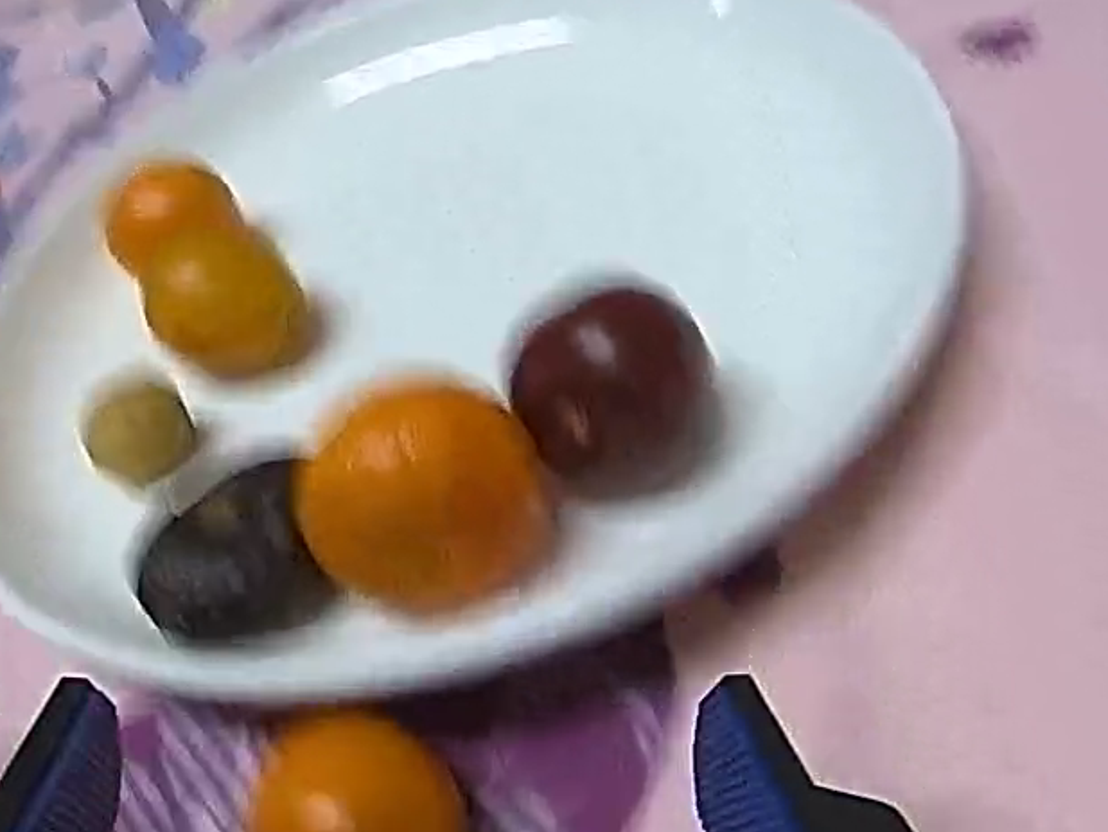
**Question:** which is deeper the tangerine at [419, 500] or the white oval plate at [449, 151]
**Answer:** The white oval plate.

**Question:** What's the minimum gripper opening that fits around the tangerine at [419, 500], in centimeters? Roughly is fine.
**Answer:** Around 4 centimeters across.

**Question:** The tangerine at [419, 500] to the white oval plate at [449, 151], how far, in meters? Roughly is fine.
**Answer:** Close to 0.16 meters.

